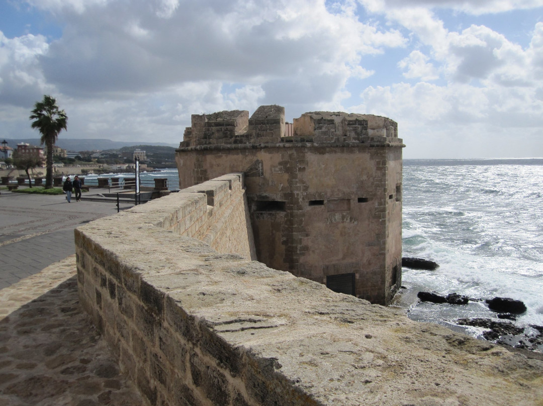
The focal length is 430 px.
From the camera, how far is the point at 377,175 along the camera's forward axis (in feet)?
31.5

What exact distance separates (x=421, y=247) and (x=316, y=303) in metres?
21.3

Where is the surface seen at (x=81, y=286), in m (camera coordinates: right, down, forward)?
(-1.82, 0.80, 4.13)

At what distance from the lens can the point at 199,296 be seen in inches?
87.6

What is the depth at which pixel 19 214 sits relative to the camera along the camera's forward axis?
14828 millimetres

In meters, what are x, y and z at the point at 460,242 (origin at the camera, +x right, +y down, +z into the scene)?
(10.37, 2.17, 23.64)

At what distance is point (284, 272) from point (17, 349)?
7.62ft

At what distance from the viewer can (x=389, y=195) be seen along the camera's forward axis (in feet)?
33.4

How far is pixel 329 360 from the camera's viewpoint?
158cm

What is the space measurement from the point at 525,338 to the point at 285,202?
7642 mm

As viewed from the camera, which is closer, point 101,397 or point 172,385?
point 172,385

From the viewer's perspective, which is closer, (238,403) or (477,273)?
(238,403)

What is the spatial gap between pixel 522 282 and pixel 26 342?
17.4m

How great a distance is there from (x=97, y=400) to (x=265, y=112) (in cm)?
759

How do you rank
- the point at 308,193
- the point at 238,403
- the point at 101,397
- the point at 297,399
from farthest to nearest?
the point at 308,193, the point at 101,397, the point at 238,403, the point at 297,399

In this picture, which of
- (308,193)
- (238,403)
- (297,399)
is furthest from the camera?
(308,193)

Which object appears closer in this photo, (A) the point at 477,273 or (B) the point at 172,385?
(B) the point at 172,385

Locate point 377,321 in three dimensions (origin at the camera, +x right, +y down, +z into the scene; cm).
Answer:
(49, 55, 199)

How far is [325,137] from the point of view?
9.20 metres

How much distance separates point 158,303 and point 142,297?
0.27 metres

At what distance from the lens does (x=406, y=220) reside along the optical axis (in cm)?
3166

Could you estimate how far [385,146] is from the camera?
9578 mm

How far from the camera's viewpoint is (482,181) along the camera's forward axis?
7475 centimetres
